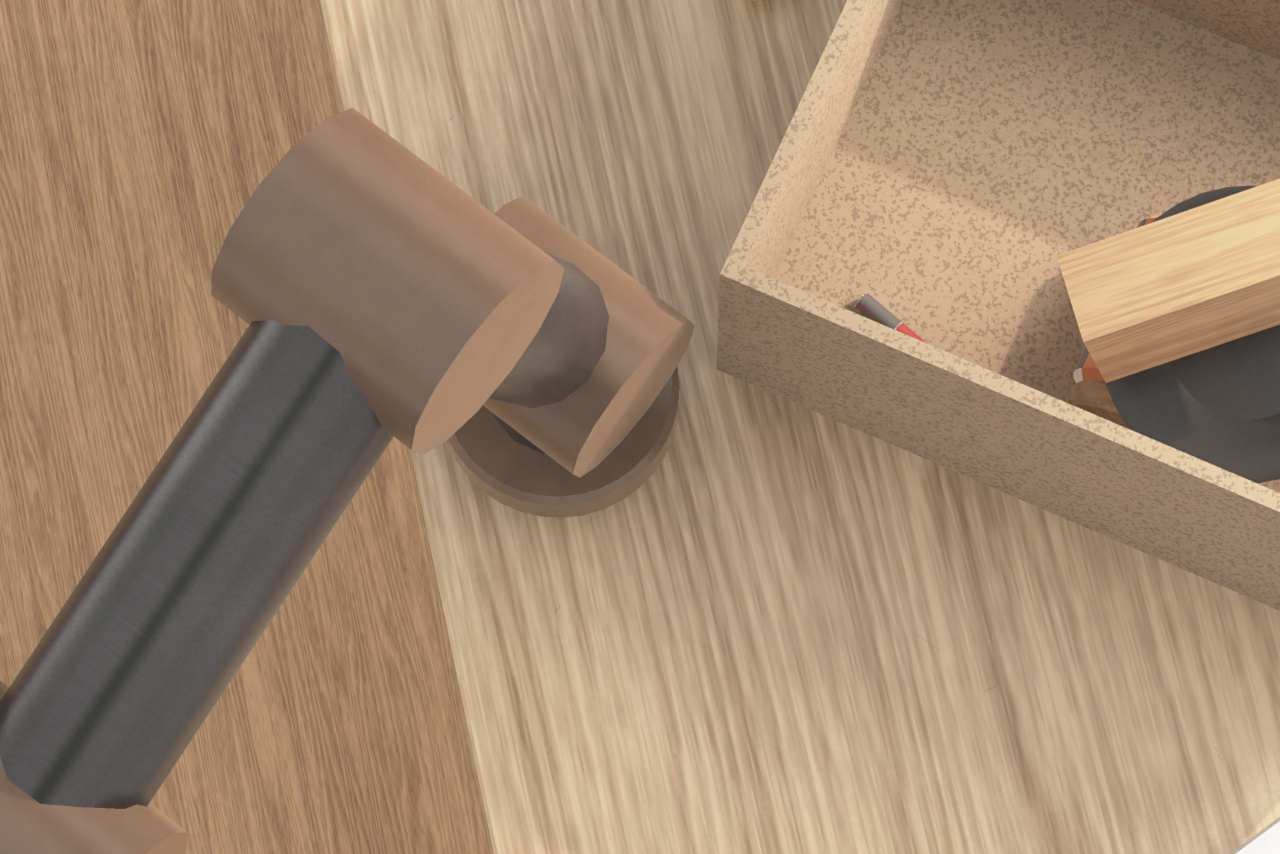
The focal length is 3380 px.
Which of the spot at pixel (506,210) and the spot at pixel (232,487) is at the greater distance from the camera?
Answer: The spot at pixel (506,210)
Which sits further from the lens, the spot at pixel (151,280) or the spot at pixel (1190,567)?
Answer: The spot at pixel (151,280)
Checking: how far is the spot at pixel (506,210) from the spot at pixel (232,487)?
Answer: 0.37 m
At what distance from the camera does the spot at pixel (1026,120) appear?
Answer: 1.88 m
